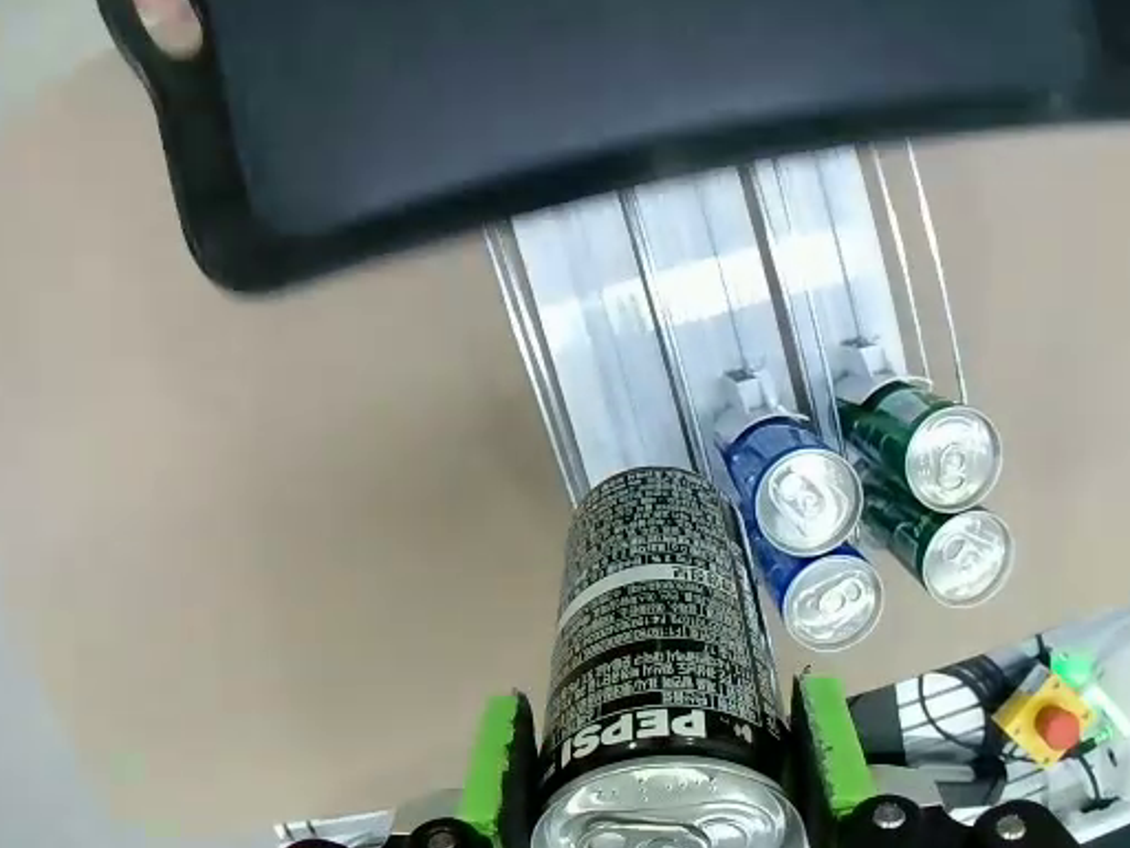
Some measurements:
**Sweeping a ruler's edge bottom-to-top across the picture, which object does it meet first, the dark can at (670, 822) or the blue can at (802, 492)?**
The dark can

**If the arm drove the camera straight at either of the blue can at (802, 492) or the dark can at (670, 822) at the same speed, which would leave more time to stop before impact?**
The blue can

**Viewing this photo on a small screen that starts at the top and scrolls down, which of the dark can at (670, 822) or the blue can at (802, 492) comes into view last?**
The dark can

